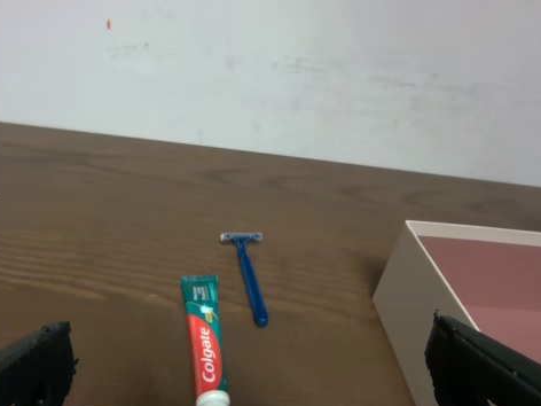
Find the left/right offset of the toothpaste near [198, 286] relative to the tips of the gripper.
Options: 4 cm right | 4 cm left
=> 4 cm left
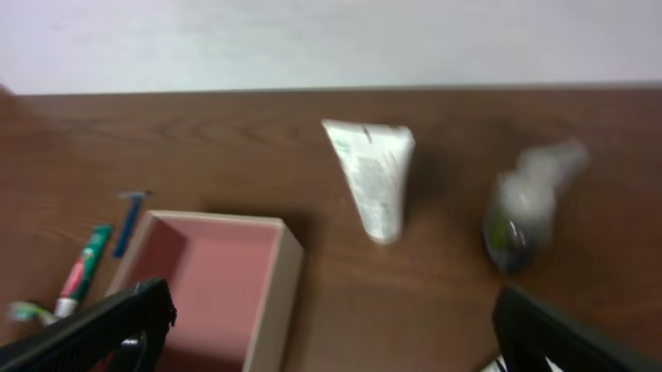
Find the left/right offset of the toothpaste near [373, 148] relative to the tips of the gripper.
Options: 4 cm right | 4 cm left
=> 4 cm right
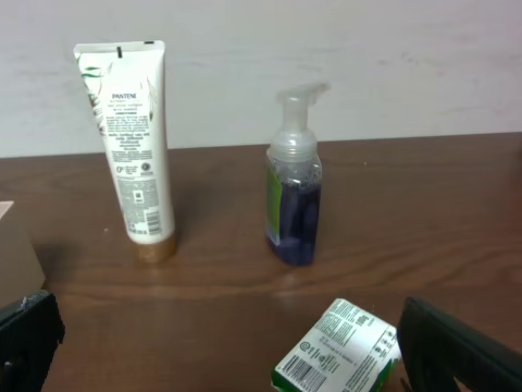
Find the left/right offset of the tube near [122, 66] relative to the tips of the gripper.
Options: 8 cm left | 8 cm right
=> 8 cm left
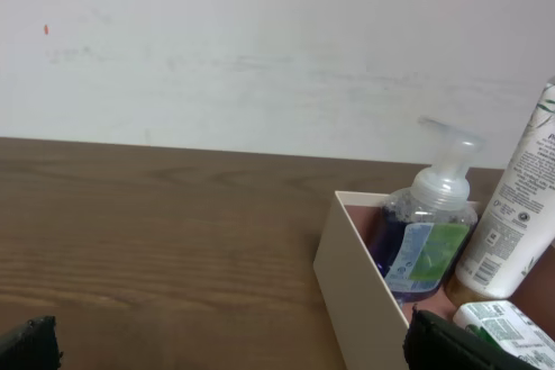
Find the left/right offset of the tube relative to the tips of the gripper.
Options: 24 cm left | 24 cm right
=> 24 cm right
